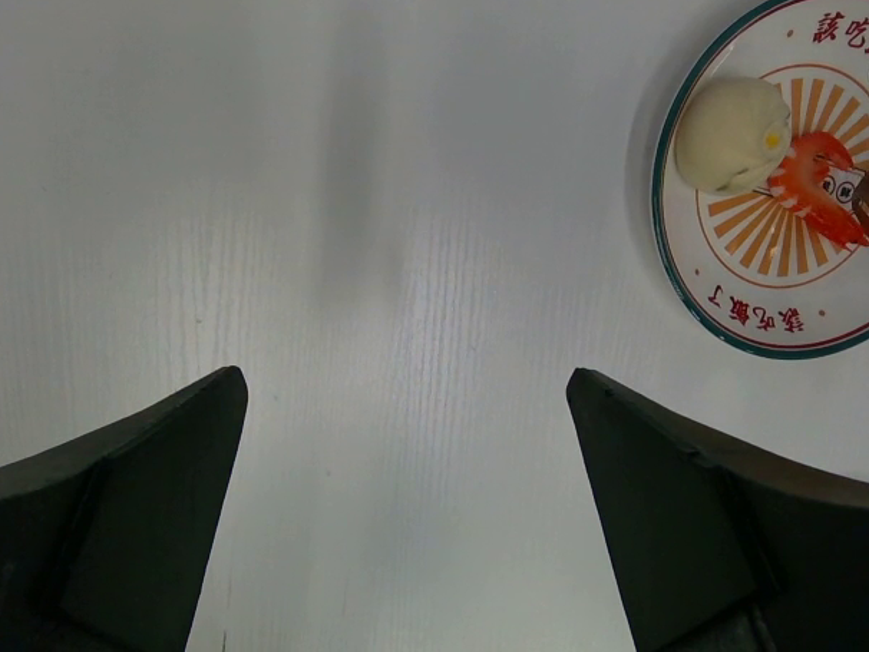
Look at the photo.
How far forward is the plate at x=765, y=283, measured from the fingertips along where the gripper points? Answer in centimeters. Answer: 14.4
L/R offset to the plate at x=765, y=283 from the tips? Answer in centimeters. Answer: right: 20.5
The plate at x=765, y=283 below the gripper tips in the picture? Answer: no
